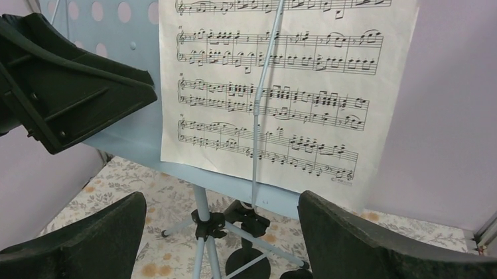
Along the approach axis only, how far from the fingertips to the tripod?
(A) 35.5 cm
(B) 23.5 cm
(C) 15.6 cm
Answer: (C)
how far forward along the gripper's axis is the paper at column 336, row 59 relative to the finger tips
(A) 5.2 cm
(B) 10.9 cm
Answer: (B)
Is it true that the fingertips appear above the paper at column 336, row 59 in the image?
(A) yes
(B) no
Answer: (B)
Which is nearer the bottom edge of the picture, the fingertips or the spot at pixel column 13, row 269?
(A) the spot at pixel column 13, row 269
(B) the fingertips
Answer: (A)
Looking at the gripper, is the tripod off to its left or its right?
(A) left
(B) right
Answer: (A)
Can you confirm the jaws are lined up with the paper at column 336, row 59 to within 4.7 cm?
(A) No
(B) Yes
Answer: (A)
